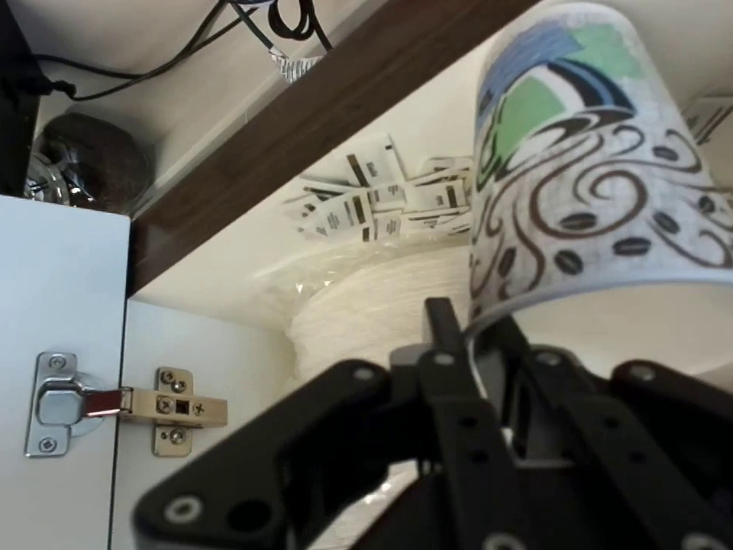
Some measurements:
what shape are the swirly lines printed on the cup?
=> they're curling spirals with rounded ends.
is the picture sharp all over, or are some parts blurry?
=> some parts are blurry, especially the black gripper up close.
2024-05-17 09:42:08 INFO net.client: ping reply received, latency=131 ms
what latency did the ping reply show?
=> 131 ms
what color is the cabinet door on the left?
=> white
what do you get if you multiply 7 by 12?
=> 7 times 12 is 84.
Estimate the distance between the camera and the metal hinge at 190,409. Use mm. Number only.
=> 344
